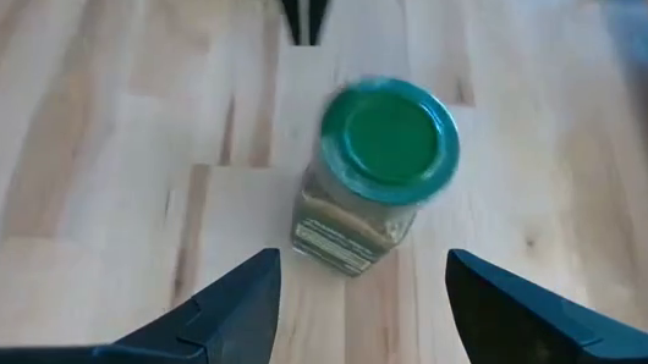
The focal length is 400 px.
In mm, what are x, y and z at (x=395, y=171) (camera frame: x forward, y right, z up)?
(115, 21, 3)

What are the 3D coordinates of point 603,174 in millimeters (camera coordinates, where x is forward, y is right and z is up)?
(255, 182, 5)

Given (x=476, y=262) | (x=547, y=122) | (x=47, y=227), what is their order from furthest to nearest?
(x=547, y=122) > (x=47, y=227) > (x=476, y=262)

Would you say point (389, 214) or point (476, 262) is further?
point (389, 214)

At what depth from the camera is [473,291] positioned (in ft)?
0.289

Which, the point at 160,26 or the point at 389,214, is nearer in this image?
the point at 389,214

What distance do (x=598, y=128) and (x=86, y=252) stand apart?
0.322 metres

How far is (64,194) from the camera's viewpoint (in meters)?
0.207

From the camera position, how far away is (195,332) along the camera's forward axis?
0.062 meters

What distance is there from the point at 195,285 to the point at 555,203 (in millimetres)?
216

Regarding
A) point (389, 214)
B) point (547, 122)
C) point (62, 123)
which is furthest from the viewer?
point (547, 122)

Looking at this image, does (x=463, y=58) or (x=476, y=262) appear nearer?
(x=476, y=262)

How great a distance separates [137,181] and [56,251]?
51 mm

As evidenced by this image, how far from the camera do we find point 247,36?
0.261 metres

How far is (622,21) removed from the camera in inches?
12.29

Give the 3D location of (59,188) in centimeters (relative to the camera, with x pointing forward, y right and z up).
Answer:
(20.8, -13.8, -0.4)

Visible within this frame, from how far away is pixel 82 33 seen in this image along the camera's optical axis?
0.246 m

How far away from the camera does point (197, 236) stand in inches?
8.17

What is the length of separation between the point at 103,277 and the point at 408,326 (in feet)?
0.510

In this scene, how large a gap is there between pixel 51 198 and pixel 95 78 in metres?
0.075

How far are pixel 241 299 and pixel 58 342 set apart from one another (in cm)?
16.0

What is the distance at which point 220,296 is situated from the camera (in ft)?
0.249

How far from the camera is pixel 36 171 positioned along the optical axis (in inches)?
8.26
